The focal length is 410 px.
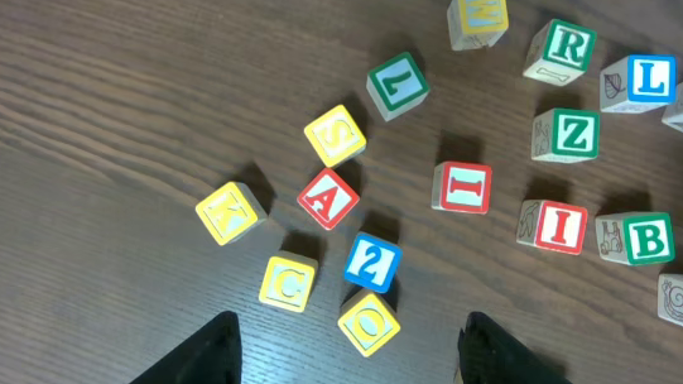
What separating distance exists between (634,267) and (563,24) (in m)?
0.173

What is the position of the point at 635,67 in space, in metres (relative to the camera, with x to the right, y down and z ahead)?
(0.187, -0.079, 0.255)

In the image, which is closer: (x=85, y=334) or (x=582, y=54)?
(x=582, y=54)

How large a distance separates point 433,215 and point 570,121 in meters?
0.105

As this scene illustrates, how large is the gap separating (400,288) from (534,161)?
129mm

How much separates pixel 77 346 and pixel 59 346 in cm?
1.3

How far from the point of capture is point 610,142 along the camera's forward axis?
0.283m

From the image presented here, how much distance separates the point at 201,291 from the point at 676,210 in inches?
13.27

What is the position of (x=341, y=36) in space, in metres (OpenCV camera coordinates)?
(0.000, -0.111, 0.290)

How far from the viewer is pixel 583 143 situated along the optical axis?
25.4cm

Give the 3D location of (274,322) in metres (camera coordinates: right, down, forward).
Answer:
(-0.046, 0.091, 0.286)

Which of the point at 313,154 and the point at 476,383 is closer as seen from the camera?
the point at 476,383

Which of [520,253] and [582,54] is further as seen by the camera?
[520,253]

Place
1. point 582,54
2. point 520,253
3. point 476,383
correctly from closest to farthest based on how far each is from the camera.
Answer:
point 476,383, point 582,54, point 520,253

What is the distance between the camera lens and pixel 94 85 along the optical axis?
0.963ft

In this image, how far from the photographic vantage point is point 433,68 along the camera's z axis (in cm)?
28.8

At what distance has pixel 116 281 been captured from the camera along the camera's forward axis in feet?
0.949

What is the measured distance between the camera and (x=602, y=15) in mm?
286

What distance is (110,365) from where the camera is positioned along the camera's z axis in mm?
288

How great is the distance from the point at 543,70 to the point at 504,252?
125mm

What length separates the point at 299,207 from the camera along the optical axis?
0.287 m

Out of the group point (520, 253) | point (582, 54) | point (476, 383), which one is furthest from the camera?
point (520, 253)

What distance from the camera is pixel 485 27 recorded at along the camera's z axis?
257 millimetres
